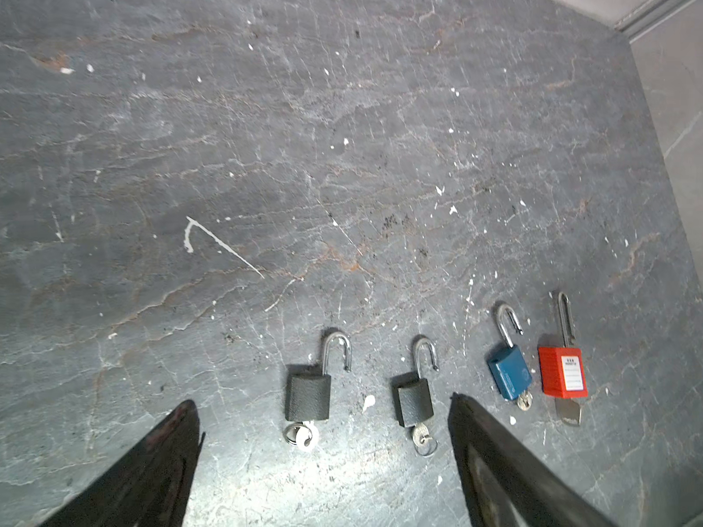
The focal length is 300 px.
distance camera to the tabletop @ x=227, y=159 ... 8.9in
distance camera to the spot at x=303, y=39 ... 10.8in
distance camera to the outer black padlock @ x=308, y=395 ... 8.5in
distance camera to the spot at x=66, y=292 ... 6.8in
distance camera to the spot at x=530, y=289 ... 13.9in
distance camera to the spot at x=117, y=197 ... 7.5in
